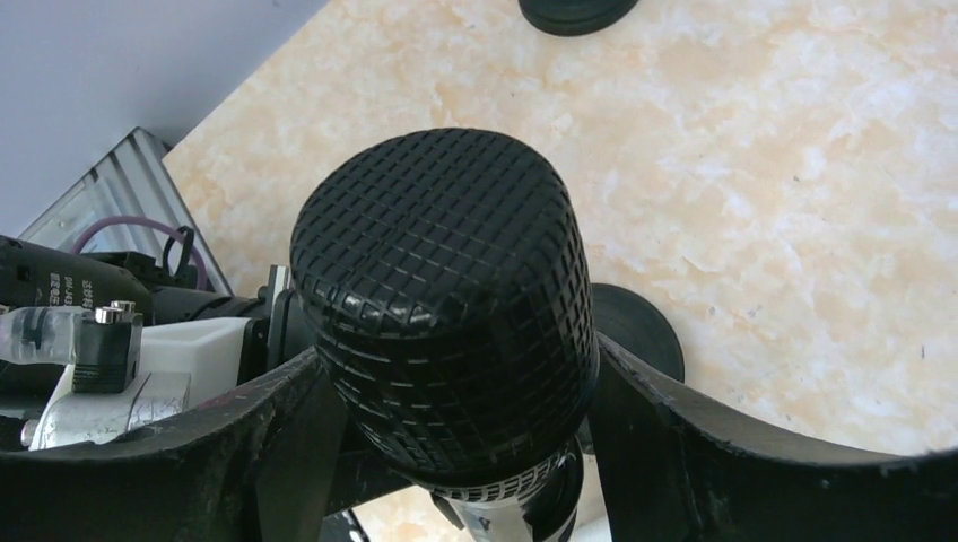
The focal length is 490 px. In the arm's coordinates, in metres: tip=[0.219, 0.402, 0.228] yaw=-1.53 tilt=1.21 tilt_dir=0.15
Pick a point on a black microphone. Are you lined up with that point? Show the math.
Black microphone: pixel (437, 254)
Spot straight below the gripper: (466, 341)
Gap right in the picture ≈ 0.021 m (measured in the arm's xy plane; from this camera angle, the point appears left of the landing spot)
Gap up in the picture ≈ -0.003 m
Picture right, in the arm's axes = (cos(yaw), sin(yaw)) = (cos(-1.53), sin(-1.53)) = (0.041, -0.999)
Picture up, in the arm's axes = (-sin(yaw), cos(yaw)) = (0.999, 0.041)
Move = gap right × picture right + gap up × picture up = 0.021 × (0.041, -0.999) + (-0.003) × (0.999, 0.041) = (-0.002, -0.021) m
Goal = tip + move = (0.219, 0.402) + (-0.002, -0.021) = (0.217, 0.381) m
Distance to move = √((-0.002)² + (-0.021)²) = 0.021 m
Lined up (within 0.02 m)? 0.021 ≥ 0.02, so no
